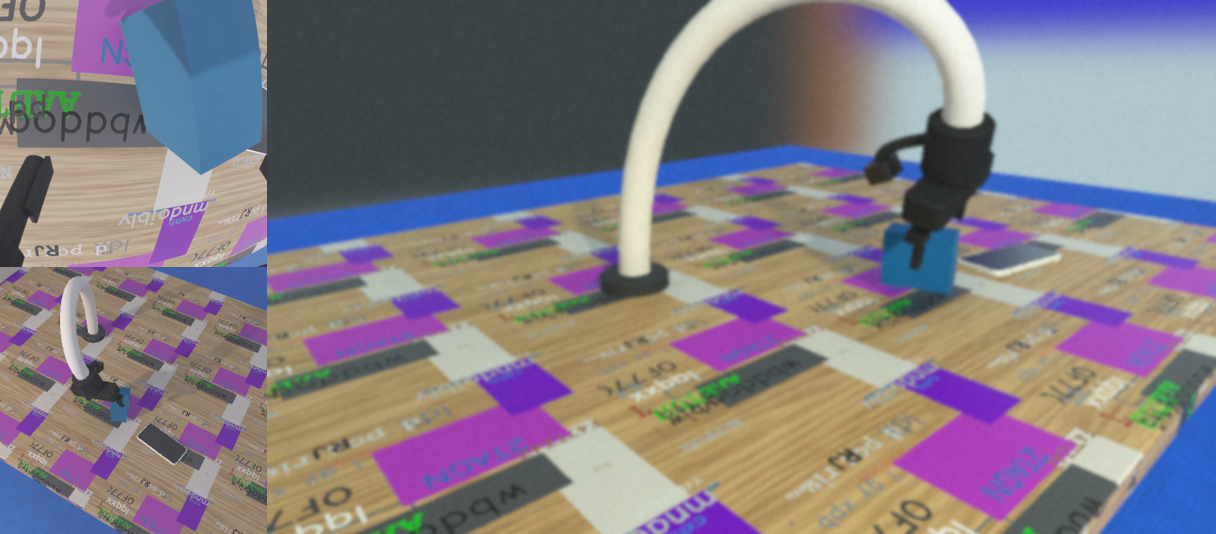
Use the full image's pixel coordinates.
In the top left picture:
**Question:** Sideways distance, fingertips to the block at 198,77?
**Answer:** right: 0.5 inches

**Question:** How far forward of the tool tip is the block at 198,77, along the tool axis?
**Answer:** 0.5 inches

